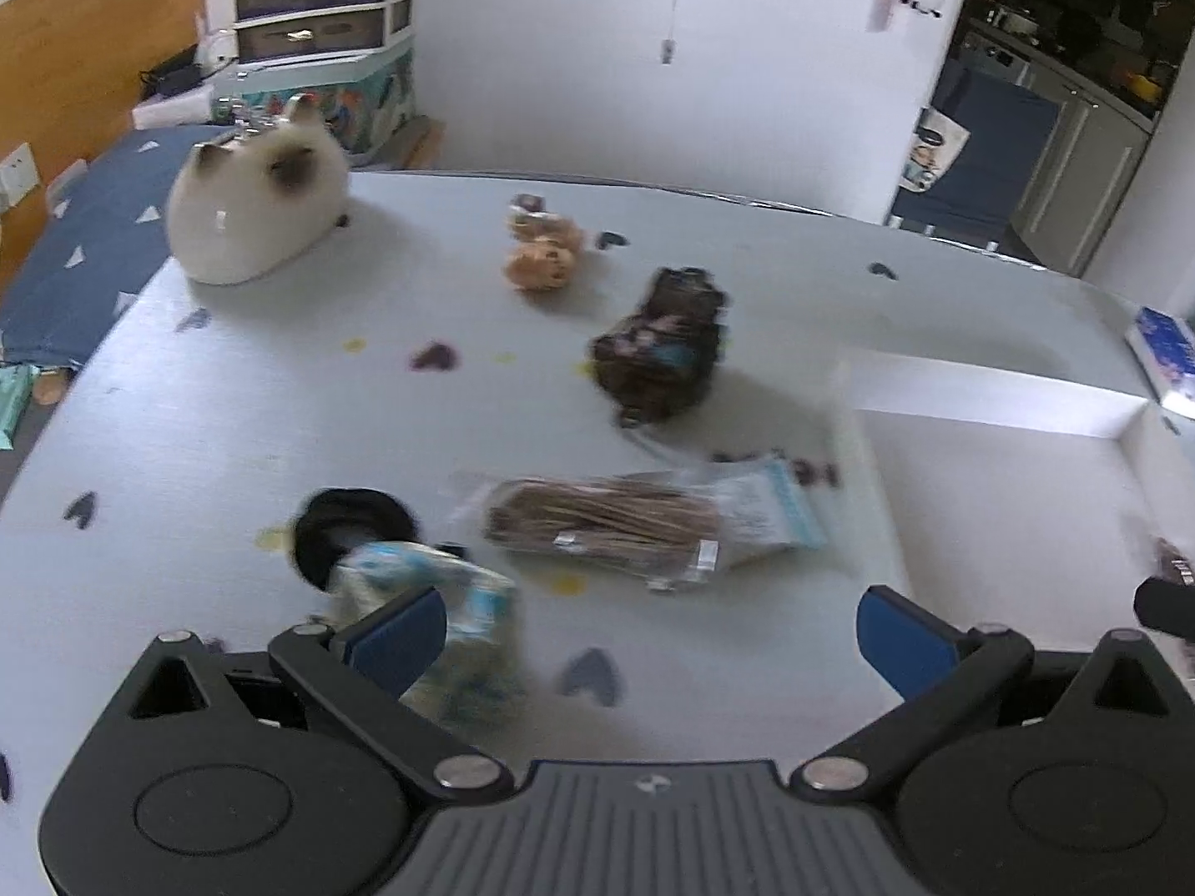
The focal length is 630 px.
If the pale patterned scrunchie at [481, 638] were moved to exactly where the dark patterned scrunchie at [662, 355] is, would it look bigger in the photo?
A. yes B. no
B
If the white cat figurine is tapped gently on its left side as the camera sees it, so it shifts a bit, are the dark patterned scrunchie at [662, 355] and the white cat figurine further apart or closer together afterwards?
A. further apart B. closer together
B
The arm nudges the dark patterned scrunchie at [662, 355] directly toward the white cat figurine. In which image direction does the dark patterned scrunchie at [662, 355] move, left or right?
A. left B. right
A
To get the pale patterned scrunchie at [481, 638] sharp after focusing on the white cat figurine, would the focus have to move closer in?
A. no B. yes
B
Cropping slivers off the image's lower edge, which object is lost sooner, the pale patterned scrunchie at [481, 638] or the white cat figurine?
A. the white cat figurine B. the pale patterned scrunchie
B
